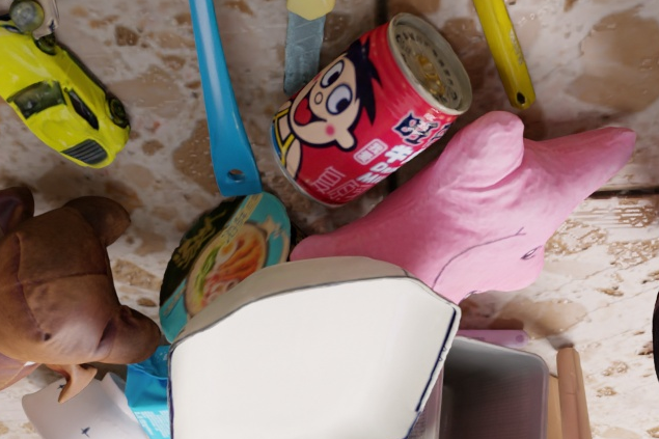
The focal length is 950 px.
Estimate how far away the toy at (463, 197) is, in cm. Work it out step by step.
Opposite edges: (292, 260), (634, 134)
Real size ≈ 21.5 cm
Size in the image = √((634 − 292)² + (260 − 134)²) = 364 px
Depth = focal length × real size / size in the image = 950 × 21.5 / 364 = 56.1 cm
